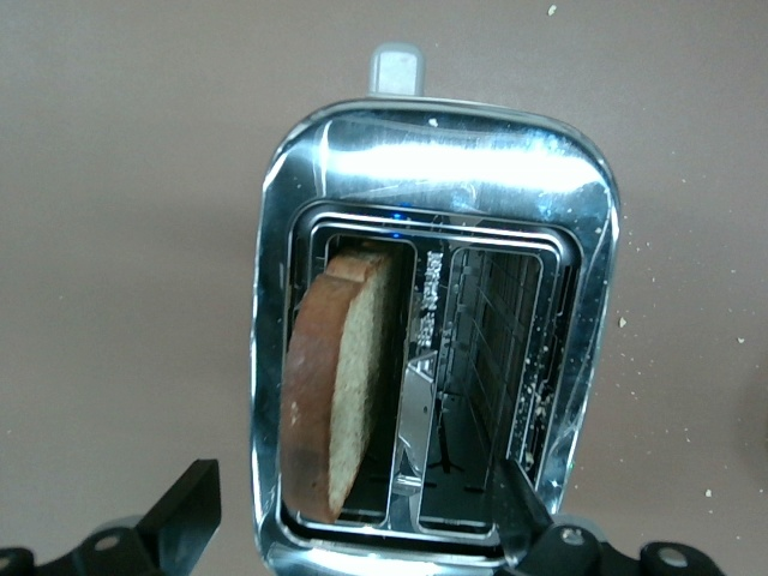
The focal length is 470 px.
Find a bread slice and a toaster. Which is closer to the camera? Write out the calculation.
Bread slice: at (337, 347), depth ~ 15.8 cm
Toaster: at (497, 198), depth ~ 18.0 cm
Depths: 15.8 < 18.0
Closer: bread slice
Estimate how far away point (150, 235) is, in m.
0.373
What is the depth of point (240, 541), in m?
0.445
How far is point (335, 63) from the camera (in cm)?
33.7
